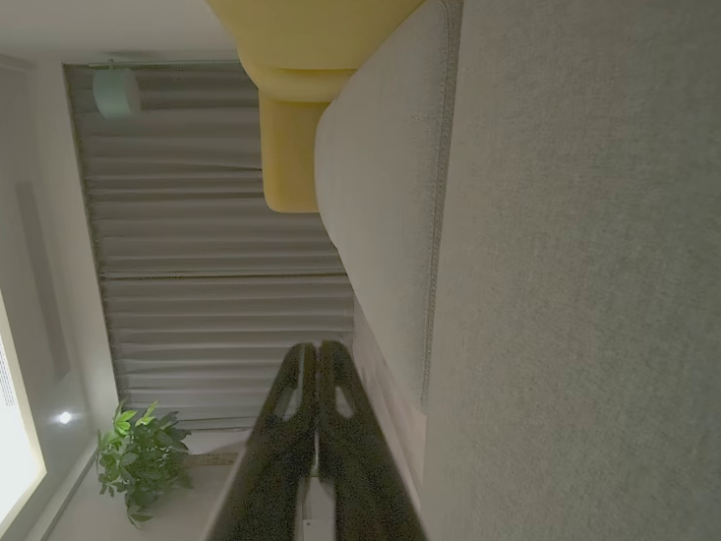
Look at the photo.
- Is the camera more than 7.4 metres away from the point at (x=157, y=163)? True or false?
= false
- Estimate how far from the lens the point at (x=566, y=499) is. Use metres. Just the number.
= 0.21
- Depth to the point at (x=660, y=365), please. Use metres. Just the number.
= 0.17
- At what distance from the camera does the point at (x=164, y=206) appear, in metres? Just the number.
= 3.62
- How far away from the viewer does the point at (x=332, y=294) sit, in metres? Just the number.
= 3.94
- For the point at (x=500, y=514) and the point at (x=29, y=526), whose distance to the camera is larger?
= point at (x=29, y=526)
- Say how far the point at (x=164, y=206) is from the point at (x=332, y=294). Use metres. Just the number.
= 1.47
